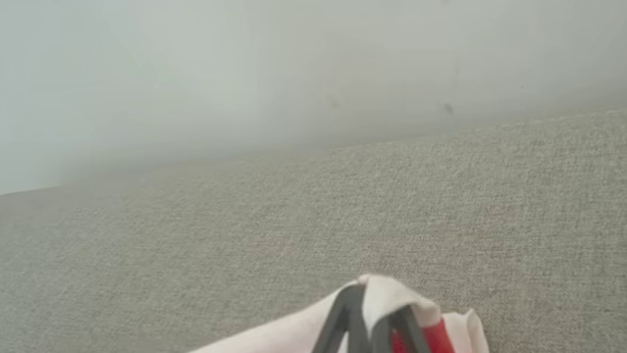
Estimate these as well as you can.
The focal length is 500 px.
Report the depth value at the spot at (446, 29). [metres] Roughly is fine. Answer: About 0.33 metres.
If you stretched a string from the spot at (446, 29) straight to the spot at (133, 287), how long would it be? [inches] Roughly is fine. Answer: About 9 inches.
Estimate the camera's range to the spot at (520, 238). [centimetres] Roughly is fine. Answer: About 17 centimetres.
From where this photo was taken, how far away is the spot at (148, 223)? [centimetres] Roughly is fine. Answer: About 31 centimetres.
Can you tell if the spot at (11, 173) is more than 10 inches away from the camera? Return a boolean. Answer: True
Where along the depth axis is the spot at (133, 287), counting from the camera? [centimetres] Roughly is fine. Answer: About 27 centimetres.
